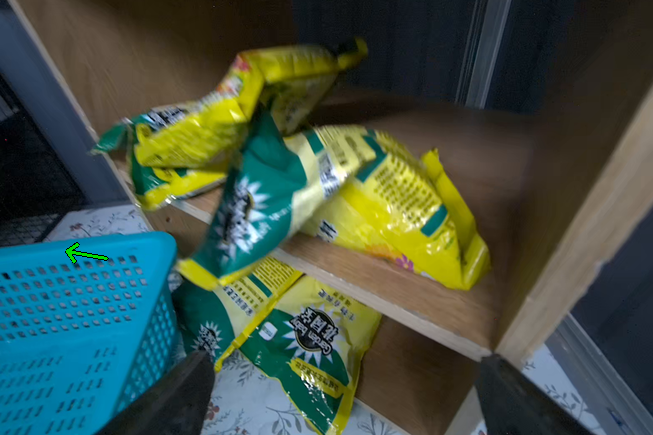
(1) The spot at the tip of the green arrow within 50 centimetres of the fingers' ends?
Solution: yes
